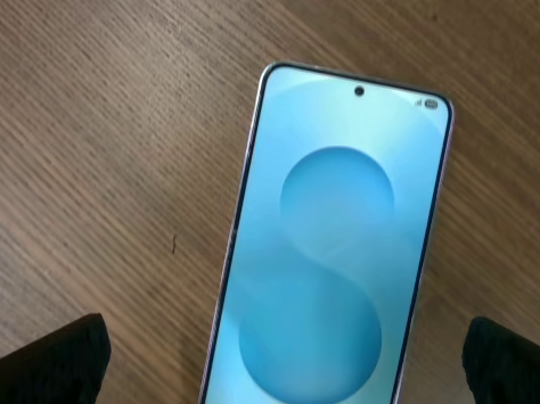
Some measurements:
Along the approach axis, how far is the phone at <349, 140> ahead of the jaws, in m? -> 0.065 meters
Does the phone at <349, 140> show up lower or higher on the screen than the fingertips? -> Higher
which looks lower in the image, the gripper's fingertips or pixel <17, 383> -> Pixel <17, 383>
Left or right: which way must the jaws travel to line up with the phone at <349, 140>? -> Right
